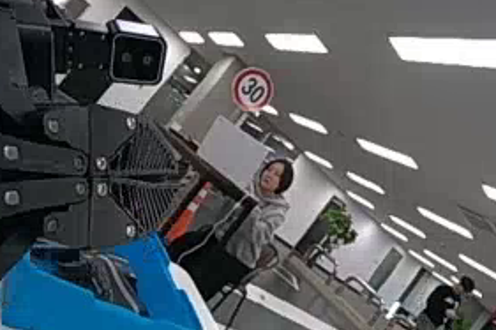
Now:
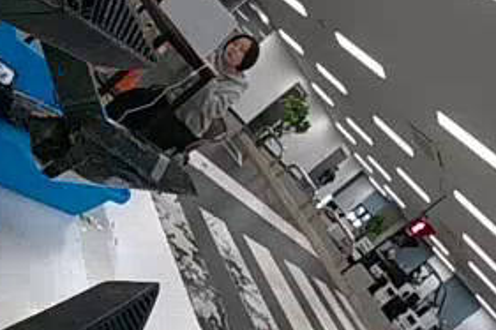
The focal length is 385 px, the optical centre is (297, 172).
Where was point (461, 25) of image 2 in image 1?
[476, 99]
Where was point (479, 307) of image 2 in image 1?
out of view
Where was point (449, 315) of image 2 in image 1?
out of view
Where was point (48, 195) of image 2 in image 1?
out of view
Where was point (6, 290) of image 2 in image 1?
out of view
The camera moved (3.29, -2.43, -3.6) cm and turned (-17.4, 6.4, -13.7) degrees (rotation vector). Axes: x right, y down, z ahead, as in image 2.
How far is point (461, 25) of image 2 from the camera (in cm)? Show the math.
Same point in image 1: (476, 99)
Lens distortion: small
Without the rotation = (476, 99) rotated by (17.4, -6.4, 13.7) degrees = (466, 18)
Shift in y = 18 − 25 = -7 px, too small to triangulate
Depth ≈ 323.4 cm
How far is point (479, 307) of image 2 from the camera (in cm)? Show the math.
Same point in image 1: out of view, so can't triangulate
Depth ≈ 1058.1 cm
